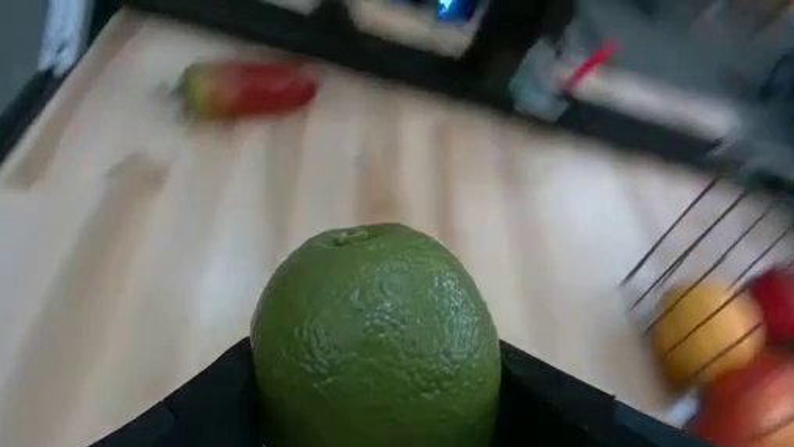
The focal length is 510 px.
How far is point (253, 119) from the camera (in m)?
0.413
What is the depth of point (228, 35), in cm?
47.5
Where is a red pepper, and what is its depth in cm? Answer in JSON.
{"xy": [232, 88], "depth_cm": 38.7}
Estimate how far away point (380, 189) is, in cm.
40.3
